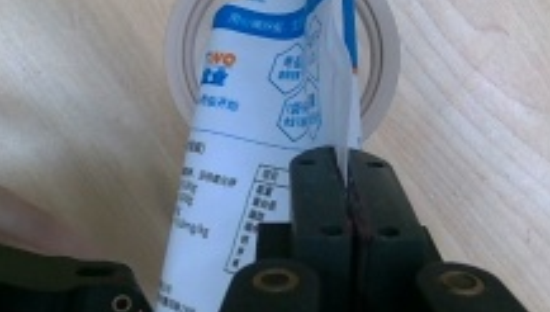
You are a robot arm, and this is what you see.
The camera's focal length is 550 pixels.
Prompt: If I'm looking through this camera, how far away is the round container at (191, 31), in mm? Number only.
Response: 183

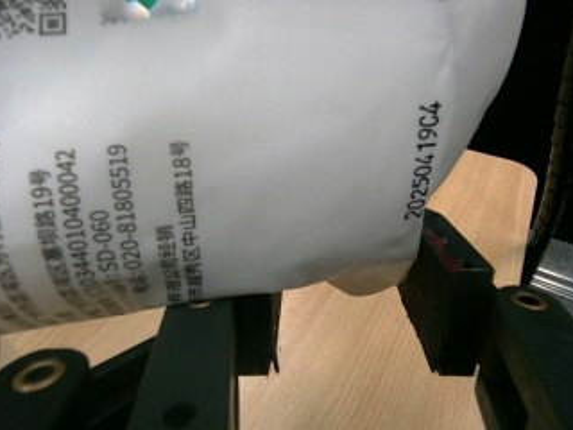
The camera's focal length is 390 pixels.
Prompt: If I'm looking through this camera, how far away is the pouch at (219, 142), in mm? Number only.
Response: 57

